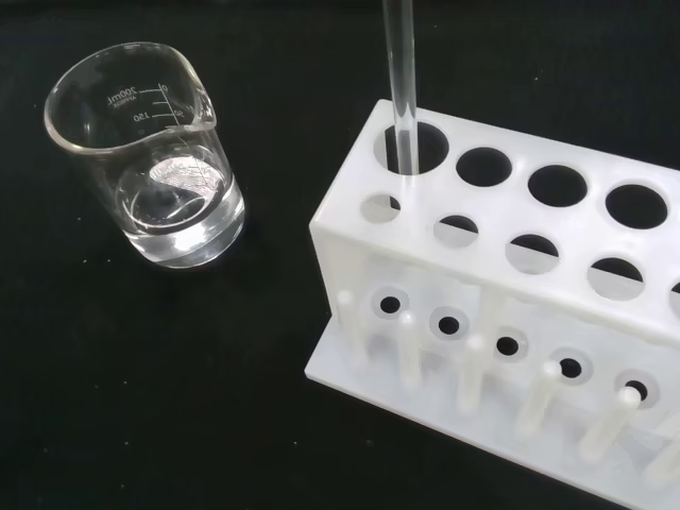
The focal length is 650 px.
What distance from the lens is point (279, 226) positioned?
35.7 centimetres

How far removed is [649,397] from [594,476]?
4.3 centimetres

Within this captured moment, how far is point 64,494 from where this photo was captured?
293mm

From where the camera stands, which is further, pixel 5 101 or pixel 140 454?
pixel 5 101

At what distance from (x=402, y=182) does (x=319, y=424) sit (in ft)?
0.393

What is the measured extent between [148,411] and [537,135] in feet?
0.838

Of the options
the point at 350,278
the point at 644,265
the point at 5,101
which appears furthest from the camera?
the point at 5,101

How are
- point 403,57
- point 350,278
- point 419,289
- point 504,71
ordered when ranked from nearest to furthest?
point 403,57
point 350,278
point 419,289
point 504,71

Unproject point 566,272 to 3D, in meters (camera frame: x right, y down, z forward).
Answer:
(0.077, 0.006, 0.225)

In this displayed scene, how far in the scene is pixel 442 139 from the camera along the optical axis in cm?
26.6

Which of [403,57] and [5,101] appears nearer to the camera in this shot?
[403,57]

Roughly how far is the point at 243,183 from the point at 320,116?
65 mm

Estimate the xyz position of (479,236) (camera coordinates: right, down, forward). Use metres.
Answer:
(0.050, -0.007, 0.237)

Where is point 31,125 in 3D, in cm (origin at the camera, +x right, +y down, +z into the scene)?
(-19.9, -8.3, 41.8)

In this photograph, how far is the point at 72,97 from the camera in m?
0.297

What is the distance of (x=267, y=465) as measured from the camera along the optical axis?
29.0 cm

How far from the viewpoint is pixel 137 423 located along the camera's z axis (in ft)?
1.006

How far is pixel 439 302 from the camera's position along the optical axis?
31.5 centimetres

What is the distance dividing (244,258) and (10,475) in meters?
0.149

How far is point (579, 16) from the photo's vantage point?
418 mm

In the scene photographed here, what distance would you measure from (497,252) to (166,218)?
0.547ft

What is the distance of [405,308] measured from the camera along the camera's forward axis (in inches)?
12.50

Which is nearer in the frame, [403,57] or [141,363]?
[403,57]
